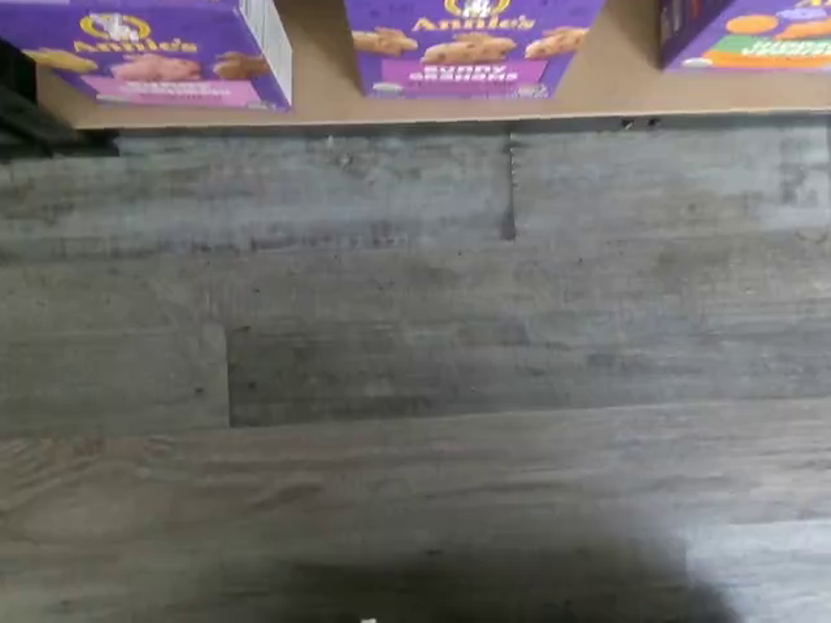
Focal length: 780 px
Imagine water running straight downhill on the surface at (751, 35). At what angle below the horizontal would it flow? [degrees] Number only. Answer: 88
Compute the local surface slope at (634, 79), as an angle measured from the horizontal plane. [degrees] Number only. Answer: 1
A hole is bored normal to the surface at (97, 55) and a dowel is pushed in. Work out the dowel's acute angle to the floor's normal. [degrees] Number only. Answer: 88
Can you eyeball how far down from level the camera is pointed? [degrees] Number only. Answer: 87
